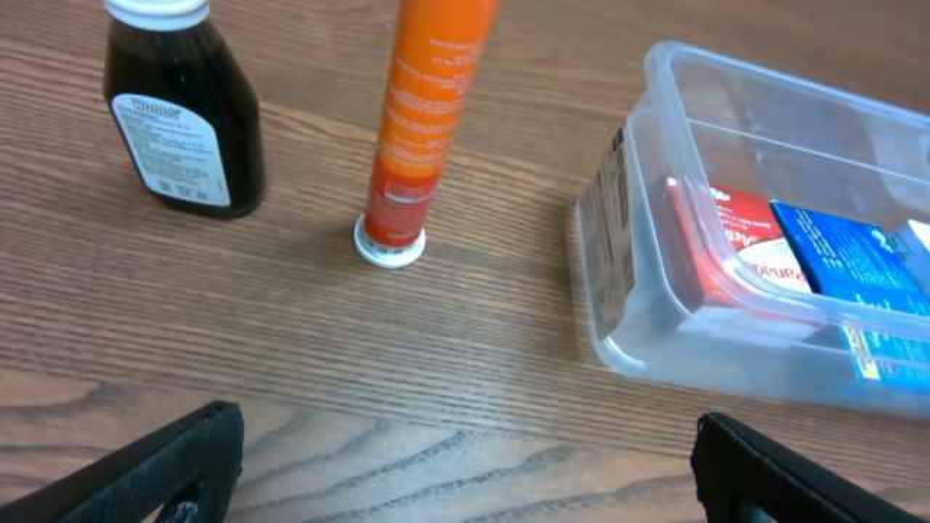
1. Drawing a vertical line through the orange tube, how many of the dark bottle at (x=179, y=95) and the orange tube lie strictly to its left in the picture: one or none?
One
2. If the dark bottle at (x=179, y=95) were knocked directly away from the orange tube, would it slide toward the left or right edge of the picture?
Left
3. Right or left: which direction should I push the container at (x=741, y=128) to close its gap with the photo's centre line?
Left
